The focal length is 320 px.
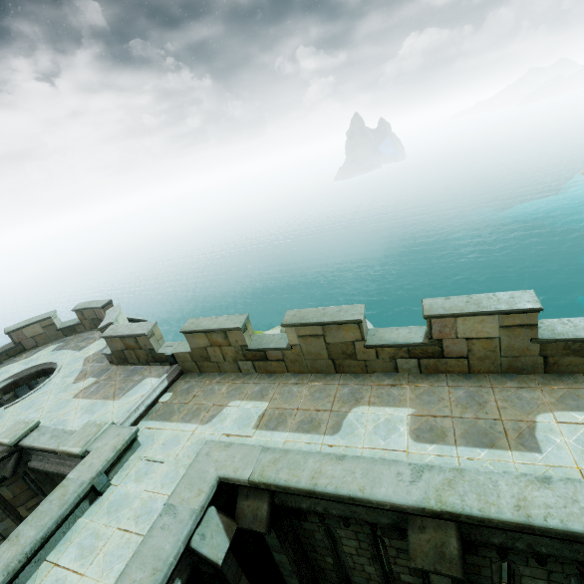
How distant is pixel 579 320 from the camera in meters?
7.09

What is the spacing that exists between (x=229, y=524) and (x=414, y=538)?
3389 millimetres

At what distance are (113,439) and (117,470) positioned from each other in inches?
30.0

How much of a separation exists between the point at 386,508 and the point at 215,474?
339 centimetres

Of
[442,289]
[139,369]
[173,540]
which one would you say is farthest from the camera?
[442,289]

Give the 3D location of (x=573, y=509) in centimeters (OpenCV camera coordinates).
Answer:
(393, 305, 448)

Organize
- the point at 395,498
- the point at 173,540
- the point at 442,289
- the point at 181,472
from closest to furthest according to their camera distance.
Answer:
the point at 395,498 < the point at 173,540 < the point at 181,472 < the point at 442,289

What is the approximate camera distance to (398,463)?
5.76 metres

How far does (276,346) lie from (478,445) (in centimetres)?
551

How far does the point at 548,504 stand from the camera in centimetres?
461

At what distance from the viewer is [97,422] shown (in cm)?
925

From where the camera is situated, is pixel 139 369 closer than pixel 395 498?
No

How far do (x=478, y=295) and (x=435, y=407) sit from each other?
2.82 meters

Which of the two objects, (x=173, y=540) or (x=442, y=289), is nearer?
(x=173, y=540)

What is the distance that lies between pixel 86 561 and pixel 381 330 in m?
8.13

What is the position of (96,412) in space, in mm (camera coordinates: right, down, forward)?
(-6289, 3871, 10262)

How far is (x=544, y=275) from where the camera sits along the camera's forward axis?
5356cm

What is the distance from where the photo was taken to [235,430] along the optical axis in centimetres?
838

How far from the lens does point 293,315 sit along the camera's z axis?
9.29m

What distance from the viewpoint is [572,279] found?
4888 centimetres

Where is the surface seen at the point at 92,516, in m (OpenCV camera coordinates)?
(-4.49, 5.05, 7.19)

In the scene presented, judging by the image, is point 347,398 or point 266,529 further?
point 347,398

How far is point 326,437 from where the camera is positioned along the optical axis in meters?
7.44
